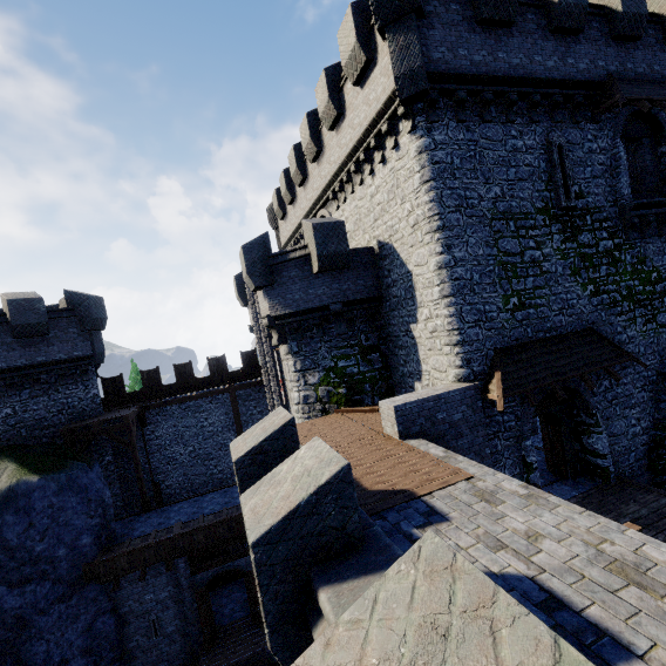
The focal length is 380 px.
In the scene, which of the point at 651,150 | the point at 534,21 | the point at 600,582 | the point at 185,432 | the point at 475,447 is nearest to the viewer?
the point at 600,582

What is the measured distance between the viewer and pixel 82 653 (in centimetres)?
1412

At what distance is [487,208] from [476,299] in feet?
9.84

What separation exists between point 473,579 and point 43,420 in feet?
73.4

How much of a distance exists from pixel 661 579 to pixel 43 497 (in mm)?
19541

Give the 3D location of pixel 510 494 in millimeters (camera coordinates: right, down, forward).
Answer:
(3217, 2915, 6652)

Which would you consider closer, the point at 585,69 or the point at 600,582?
the point at 600,582

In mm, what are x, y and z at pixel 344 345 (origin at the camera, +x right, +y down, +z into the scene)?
(492, 525, 15642)

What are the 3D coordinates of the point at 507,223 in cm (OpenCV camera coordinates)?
(574, -359, 1226)

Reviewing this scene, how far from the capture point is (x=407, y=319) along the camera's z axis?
46.2ft

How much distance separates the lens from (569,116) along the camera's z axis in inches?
523

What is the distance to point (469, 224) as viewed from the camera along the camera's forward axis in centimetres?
1179

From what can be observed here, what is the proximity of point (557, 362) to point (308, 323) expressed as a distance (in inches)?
370

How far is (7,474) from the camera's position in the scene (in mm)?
15743

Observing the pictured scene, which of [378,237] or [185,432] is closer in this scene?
[378,237]

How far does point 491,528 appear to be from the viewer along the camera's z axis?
228 inches

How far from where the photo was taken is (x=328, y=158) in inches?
692

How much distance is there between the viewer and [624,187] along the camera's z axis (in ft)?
45.1

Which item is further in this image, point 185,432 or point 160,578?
point 185,432

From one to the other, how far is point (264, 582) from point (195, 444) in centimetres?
2099

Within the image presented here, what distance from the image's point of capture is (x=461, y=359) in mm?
11715

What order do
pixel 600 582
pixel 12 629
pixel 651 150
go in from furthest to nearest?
1. pixel 651 150
2. pixel 12 629
3. pixel 600 582

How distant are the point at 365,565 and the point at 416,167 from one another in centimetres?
1135
